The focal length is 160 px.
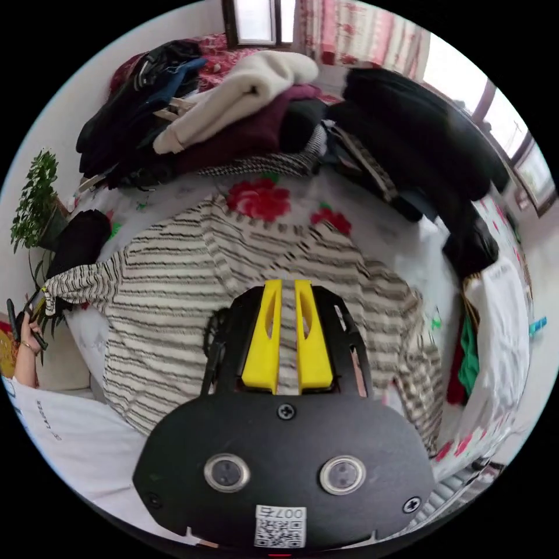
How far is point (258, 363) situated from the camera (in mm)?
65

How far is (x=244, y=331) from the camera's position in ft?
0.259

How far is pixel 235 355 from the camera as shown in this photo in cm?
6.8

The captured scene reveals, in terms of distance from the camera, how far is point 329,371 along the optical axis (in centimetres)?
6.0

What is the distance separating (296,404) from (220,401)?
1.02 inches

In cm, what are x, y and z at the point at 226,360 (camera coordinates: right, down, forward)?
(-2.3, 3.3, 6.6)

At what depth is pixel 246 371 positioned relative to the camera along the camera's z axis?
62 millimetres

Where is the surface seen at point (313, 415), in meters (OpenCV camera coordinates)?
(0.011, 0.042, 0.042)

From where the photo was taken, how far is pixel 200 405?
0.044 meters

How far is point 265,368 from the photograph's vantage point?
0.207 feet

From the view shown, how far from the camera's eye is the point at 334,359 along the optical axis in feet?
0.209

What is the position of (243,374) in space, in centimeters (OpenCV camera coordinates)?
(-1.4, 3.7, 6.1)

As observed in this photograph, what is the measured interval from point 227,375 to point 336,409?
44 mm

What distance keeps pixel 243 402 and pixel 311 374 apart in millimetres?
29

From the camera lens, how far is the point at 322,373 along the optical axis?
60 millimetres

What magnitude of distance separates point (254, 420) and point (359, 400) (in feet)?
0.119
